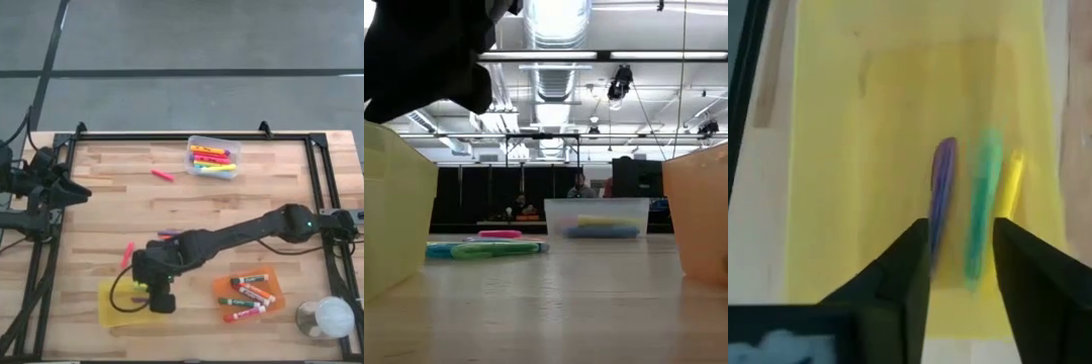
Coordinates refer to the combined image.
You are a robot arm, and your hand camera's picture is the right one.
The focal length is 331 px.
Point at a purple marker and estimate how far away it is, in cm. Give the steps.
Position in the image: (943, 177)
Edges: (933, 266), (946, 137)
Size in pixels = √((946 − 933)² + (266 − 137)²) = 130 px
Real size ≈ 8.1 cm
Depth = focal length × real size / size in pixels = 331 × 8.1 / 130 = 20.6 cm
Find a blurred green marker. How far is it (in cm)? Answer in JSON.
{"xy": [984, 197], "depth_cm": 20.2}
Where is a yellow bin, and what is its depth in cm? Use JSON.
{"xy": [838, 120], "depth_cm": 23.4}
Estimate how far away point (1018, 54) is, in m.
0.215
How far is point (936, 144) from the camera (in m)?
0.216
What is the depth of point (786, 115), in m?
0.246
